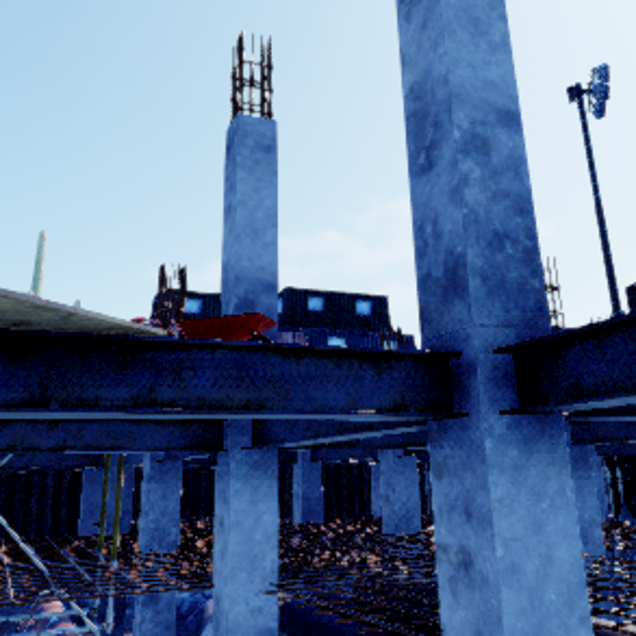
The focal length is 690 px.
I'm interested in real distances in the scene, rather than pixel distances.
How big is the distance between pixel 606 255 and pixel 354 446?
20725 mm

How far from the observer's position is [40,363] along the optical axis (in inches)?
138

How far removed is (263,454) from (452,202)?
16.8ft

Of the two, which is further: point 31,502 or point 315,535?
point 31,502

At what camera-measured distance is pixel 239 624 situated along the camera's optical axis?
27.3 feet

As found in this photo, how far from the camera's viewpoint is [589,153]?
90.9ft

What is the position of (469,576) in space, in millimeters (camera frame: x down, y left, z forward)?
(1424, -872, 4217)

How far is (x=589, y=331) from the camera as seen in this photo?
3627 millimetres

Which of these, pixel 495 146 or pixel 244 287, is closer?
pixel 495 146

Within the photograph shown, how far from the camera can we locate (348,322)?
1483 inches

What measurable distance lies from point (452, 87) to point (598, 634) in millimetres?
5008

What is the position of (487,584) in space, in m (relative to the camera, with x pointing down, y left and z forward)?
(1.42, -0.94, 4.07)

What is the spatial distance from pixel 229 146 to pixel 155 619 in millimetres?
8158

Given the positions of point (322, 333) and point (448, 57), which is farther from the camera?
point (322, 333)

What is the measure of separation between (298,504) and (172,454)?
25.0 ft

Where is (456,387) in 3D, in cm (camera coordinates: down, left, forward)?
(39, -86, 439)

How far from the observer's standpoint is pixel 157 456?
13.2m

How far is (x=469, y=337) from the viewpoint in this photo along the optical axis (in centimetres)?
428

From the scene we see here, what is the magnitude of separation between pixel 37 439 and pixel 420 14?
20.1ft

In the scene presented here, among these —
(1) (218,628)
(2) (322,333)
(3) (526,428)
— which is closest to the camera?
(3) (526,428)

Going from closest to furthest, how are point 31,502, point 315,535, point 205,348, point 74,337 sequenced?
1. point 74,337
2. point 205,348
3. point 315,535
4. point 31,502

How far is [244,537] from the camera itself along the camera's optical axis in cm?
852

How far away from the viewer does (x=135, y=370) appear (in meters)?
3.69
